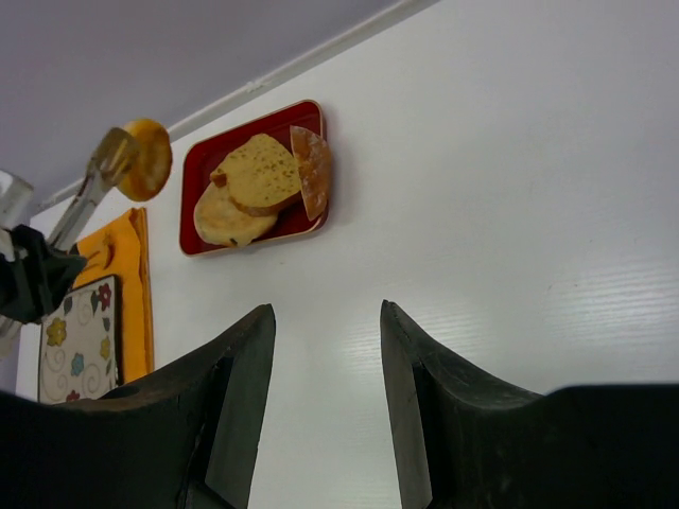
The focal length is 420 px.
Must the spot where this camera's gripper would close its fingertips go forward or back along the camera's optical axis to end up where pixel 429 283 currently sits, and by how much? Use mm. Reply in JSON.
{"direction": "forward", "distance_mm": 249}

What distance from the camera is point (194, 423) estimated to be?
7.2 centimetres

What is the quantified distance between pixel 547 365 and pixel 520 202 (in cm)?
14.0

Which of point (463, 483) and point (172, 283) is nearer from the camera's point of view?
point (463, 483)

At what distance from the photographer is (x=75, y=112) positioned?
62.4 centimetres

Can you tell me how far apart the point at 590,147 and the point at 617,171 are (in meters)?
0.03

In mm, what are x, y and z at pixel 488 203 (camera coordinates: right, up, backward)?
(135, 50, -384)

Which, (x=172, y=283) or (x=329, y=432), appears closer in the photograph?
(x=329, y=432)

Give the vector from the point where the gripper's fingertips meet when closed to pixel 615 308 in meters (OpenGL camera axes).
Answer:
(0.216, -0.019, -0.169)

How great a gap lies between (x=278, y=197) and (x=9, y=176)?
0.23 metres

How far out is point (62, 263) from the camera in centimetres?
40.2

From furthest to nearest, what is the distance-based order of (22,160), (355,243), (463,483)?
(22,160) → (355,243) → (463,483)

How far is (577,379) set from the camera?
322 millimetres

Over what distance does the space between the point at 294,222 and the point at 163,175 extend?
0.16 metres

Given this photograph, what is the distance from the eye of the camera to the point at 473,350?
36.6cm

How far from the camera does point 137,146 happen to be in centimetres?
43.8

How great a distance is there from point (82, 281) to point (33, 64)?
0.34 m

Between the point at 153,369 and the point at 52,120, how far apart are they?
1.353ft

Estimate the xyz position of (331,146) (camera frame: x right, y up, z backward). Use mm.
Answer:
(-12, 130, -490)

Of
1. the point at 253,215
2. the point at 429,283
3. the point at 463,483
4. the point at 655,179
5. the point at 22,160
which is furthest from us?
the point at 22,160

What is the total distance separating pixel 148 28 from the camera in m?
0.49

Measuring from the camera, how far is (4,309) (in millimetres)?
369

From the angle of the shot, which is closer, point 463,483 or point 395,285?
point 463,483

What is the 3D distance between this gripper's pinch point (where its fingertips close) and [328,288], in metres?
0.31

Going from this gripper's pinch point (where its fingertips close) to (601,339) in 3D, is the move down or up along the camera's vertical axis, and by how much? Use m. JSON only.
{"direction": "down", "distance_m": 0.044}

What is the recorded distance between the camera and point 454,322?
379 mm

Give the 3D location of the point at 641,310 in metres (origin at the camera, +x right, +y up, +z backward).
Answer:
(0.224, -0.039, -0.309)
